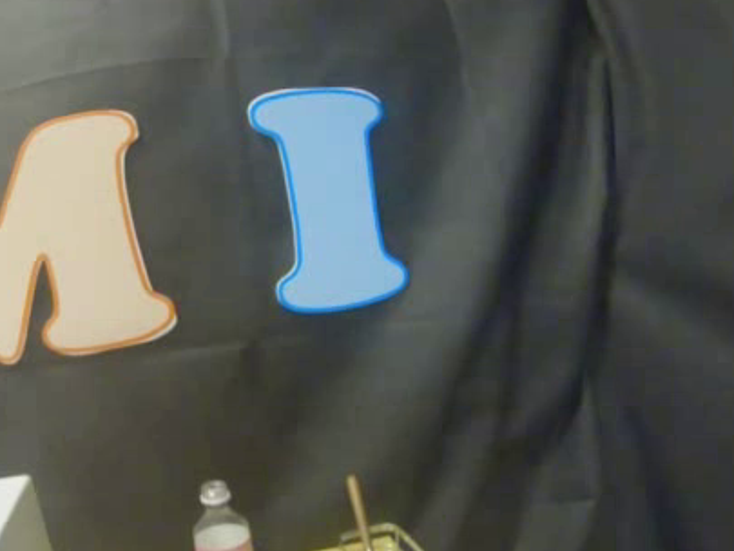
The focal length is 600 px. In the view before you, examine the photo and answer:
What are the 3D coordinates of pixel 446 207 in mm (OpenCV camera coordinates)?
(102, -100, 729)

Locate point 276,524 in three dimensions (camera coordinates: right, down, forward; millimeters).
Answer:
(-105, 349, 659)

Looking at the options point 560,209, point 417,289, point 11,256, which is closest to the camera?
point 11,256

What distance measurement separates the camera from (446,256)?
727mm

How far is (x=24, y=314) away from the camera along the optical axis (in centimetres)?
55.6

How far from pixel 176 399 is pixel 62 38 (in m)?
0.516

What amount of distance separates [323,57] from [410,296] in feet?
1.145

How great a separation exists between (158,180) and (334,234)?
0.680 feet

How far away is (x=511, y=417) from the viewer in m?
0.776

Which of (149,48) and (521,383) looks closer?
(149,48)

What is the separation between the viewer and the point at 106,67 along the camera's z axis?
1.940ft

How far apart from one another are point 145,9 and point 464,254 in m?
0.511

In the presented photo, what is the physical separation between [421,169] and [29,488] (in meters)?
0.592

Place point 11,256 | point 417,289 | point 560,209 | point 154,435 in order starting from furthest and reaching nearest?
point 560,209, point 417,289, point 154,435, point 11,256

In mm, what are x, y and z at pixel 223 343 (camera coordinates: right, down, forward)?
(-159, 85, 635)

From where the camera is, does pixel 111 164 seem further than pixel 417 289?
No

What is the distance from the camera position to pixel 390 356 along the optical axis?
70.5cm

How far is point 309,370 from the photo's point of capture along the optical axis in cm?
67.2

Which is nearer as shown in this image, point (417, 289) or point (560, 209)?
point (417, 289)

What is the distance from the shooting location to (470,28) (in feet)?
2.458

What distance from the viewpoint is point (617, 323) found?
792 millimetres

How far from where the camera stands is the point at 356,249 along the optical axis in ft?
2.253

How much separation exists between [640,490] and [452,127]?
0.618 m
